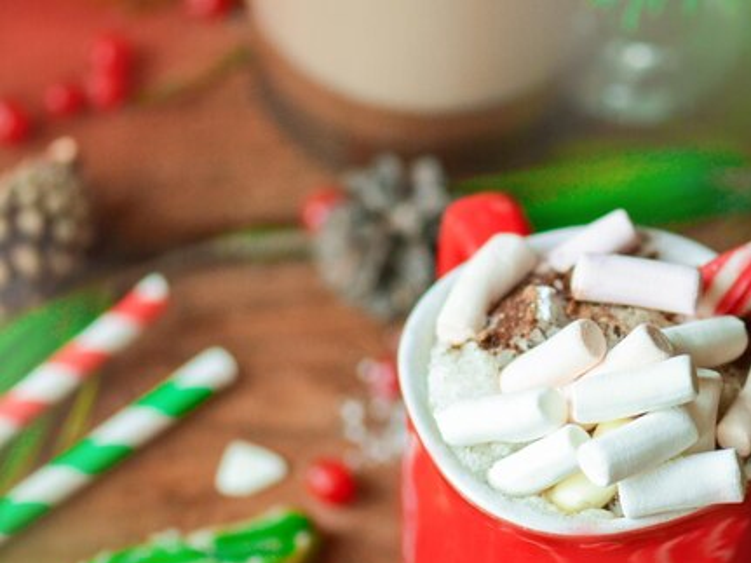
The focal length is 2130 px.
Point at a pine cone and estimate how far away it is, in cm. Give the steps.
Pixel: (384, 236)
Edge pixels: (359, 307), (417, 159)
Size in pixels = √((417 − 359)² + (307 − 159)²) = 159 px
Physical size ≈ 4.2 cm
Depth = focal length × physical size ÷ size in pixels = 2130 × 4.2 ÷ 159 = 56.3 cm
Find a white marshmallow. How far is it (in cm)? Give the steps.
Pixel: (636, 283)
Edge pixels: (572, 274), (699, 290)
Size in pixels = √((699 − 572)² + (290 − 274)²) = 128 px
Physical size ≈ 2.5 cm
Depth = focal length × physical size ÷ size in pixels = 2130 × 2.5 ÷ 128 = 41.6 cm
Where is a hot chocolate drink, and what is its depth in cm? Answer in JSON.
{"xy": [605, 379], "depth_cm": 40.1}
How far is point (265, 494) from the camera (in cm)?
52.6
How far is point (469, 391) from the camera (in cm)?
42.0
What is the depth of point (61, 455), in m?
0.526
